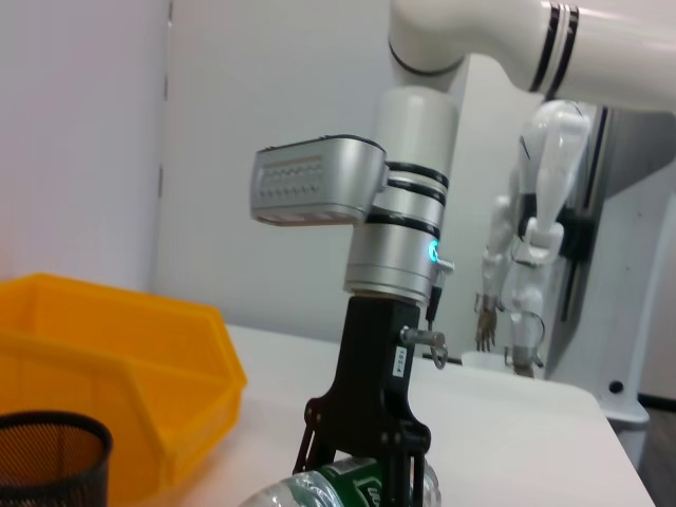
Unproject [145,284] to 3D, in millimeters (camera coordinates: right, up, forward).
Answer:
(-266, -41, 925)

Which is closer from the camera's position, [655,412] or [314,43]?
[314,43]

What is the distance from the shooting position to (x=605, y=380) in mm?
2107

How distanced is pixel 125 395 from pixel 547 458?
40.9cm

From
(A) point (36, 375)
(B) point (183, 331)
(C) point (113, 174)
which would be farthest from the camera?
(C) point (113, 174)

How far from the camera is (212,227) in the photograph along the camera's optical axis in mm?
917

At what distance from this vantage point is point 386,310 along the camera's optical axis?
40.6 centimetres

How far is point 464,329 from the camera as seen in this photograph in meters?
2.840

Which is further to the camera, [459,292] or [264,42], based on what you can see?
[459,292]

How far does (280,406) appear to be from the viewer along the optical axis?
0.665m

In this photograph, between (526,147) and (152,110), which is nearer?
(152,110)

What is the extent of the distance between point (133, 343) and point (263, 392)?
0.172 metres

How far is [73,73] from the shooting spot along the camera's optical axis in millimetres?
644

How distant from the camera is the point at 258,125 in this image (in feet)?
2.884

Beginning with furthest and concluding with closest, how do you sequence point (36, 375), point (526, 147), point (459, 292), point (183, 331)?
point (459, 292) > point (526, 147) > point (183, 331) > point (36, 375)

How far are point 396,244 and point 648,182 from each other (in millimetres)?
1783

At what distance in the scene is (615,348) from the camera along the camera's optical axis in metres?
2.078

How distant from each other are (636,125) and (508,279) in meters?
0.589

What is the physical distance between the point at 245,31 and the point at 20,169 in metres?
0.385

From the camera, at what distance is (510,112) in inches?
104.58

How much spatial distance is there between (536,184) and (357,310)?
1774 mm

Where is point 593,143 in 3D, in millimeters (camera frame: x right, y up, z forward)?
(815, 353, 2018)

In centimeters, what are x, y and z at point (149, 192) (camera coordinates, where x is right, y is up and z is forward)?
(-24.8, 8.7, 88.4)
